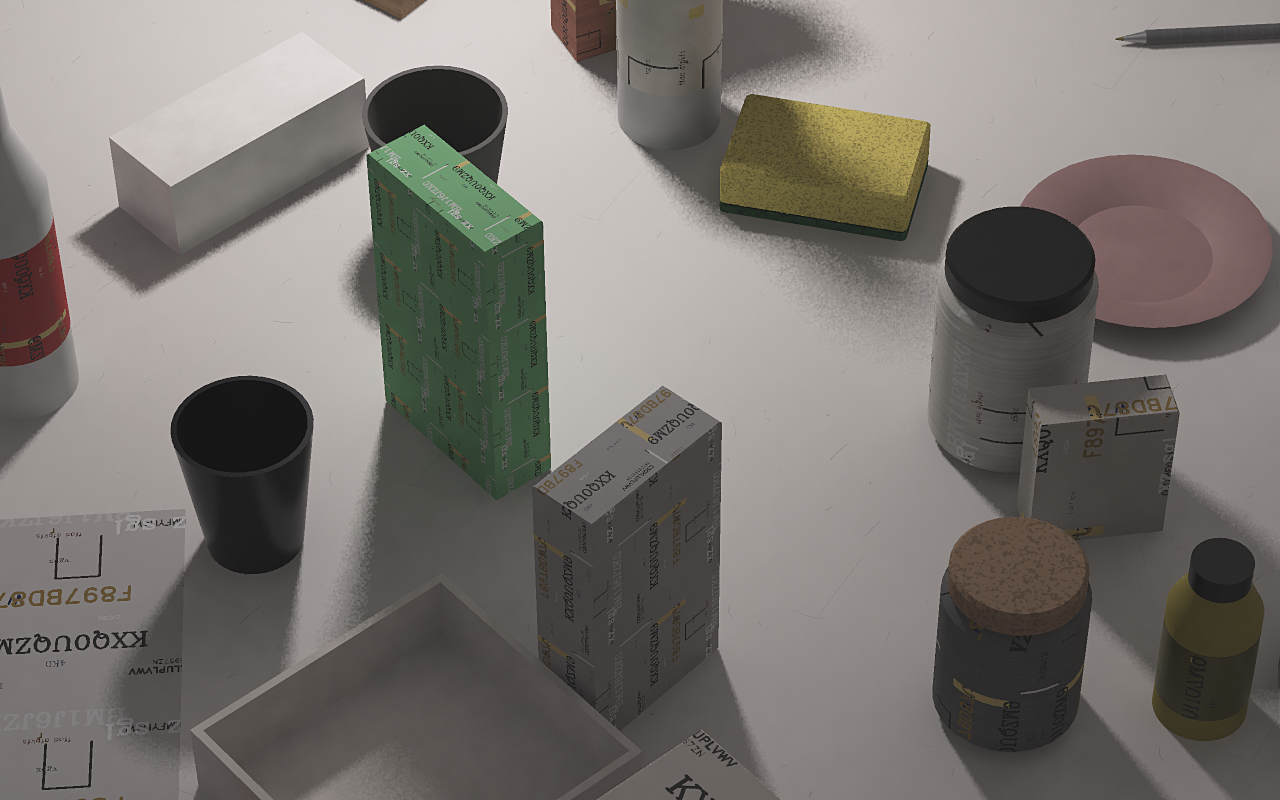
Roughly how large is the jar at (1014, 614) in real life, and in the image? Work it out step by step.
Real size ≈ 11.5 cm
Edges: (1003, 751), (1022, 517)
Size in pixels = sqrt((1022 - 1003)^2 + (751 - 517)^2) = 235 px
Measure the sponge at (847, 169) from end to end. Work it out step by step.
Real size ≈ 11.2 cm
Edges: (726, 150), (922, 182)
Size in pixels = sqrt((922 - 726)^2 + (182 - 150)^2) = 199 px
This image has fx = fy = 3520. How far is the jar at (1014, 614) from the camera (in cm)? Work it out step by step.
Depth = focal length * real size / size in pixels = 3520 * 11.5 / 235 = 172.3 cm
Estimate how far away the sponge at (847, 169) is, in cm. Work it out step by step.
Depth = focal length * real size / size in pixels = 3520 * 11.2 / 199 = 198.1 cm
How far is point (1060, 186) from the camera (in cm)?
198.0
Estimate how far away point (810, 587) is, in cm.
178.3
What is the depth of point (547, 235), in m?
1.973
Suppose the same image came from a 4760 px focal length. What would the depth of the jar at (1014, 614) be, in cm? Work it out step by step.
Depth = focal length * real size / size in pixels = 4760 * 11.5 / 235 = 232.9 cm
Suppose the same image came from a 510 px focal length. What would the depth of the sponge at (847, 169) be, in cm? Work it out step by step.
Depth = focal length * real size / size in pixels = 510 * 11.2 / 199 = 28.7 cm
